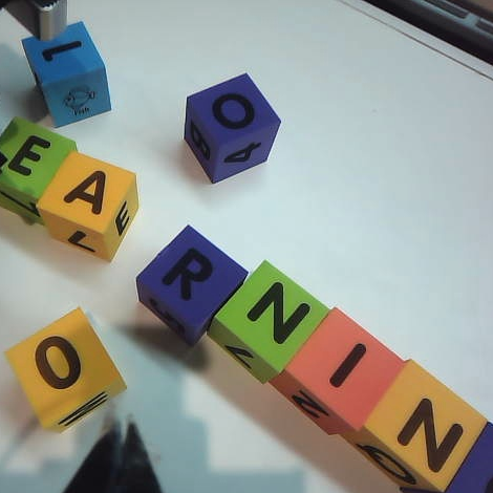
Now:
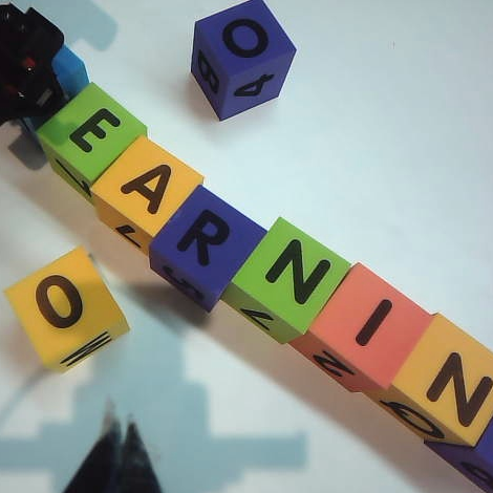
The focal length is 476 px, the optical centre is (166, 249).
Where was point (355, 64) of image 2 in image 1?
[333, 130]
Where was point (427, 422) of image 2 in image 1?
[399, 466]
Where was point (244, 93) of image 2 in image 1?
[234, 160]
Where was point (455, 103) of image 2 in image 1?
[428, 165]
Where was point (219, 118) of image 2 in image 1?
[211, 181]
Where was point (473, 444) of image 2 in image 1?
[442, 490]
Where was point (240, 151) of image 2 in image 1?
[229, 209]
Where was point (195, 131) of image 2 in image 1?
[187, 191]
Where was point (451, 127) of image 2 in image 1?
[424, 187]
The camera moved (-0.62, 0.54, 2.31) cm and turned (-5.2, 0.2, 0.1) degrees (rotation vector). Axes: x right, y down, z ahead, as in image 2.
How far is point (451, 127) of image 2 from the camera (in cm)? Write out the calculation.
Same point in image 1: (424, 187)
Lens distortion: small
Without the rotation = (424, 187) rotated by (5.2, -0.2, -0.1) degrees = (426, 142)
Disparity in x = 426 - 451 = -25 px
Pixels from centre = 426 - 166 = 260 px
Depth = (focal length * move right - pixels from centre * move ahead) / disparity = (476 * (-0.62) - 260 * 2.31) / (-25) = (-295.12 - 600.6) / (-25) = -895.72 / (-25) = 35.8 cm
